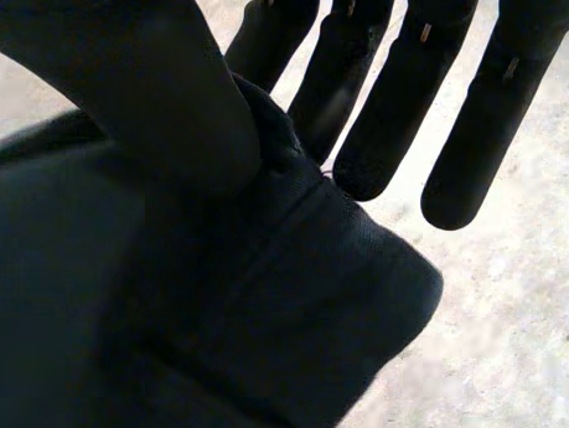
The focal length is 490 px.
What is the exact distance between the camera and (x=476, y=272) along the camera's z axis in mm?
650

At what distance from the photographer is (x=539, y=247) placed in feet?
2.237

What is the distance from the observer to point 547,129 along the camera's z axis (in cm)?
80.6

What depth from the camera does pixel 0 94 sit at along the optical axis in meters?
0.732

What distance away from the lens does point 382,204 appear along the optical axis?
2.278 ft

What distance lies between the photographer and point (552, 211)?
0.717 metres

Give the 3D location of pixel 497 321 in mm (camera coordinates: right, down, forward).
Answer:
(274, 138, 616)

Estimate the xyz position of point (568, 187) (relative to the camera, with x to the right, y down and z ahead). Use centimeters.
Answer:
(44.3, -4.0, 74.3)

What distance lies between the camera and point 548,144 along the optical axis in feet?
2.583

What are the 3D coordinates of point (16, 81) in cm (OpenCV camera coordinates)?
(-40.5, -20.1, 74.7)

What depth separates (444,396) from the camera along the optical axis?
0.561 m

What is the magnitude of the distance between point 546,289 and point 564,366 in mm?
103

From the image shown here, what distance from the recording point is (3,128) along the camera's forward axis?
2.296 feet

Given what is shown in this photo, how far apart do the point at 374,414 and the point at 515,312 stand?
23.6 centimetres
